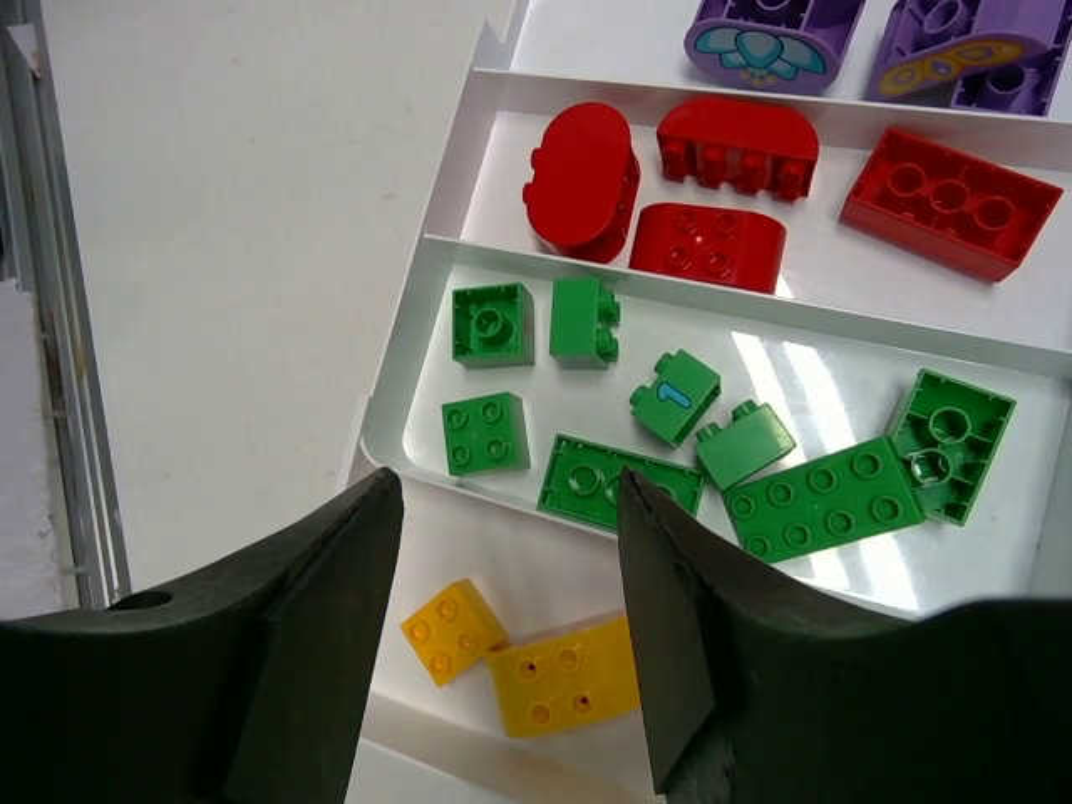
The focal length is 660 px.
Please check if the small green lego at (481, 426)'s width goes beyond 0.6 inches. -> Yes
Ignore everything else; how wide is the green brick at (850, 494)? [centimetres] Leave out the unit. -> 3.1
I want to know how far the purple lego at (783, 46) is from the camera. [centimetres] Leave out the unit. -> 25.3
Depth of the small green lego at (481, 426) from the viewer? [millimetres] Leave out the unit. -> 282
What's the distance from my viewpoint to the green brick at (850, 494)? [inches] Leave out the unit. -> 9.1
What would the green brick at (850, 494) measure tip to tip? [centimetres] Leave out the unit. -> 6.3
